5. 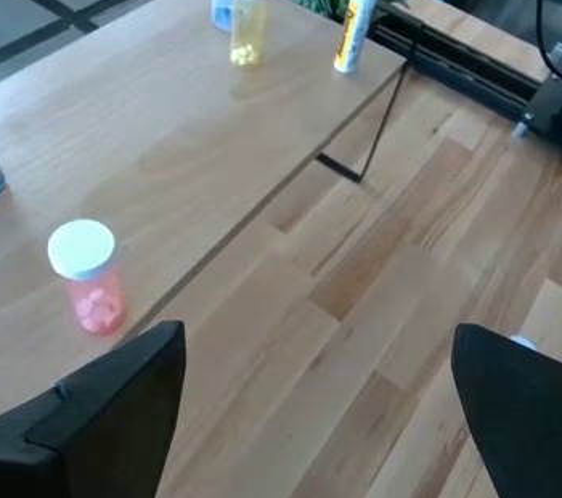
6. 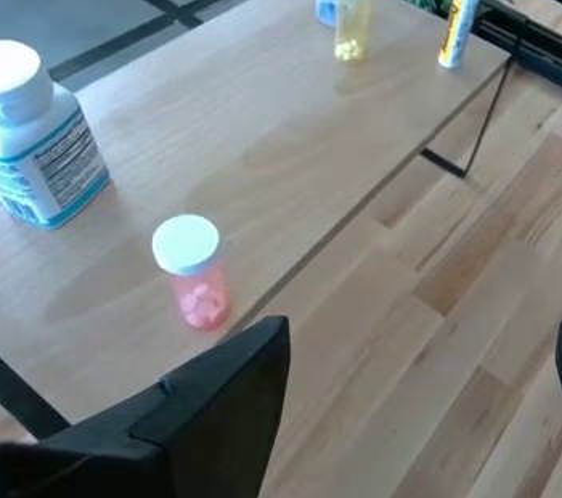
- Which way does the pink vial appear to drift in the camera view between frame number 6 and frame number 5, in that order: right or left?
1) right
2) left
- 2
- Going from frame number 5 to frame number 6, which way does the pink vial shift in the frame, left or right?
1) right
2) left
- 1
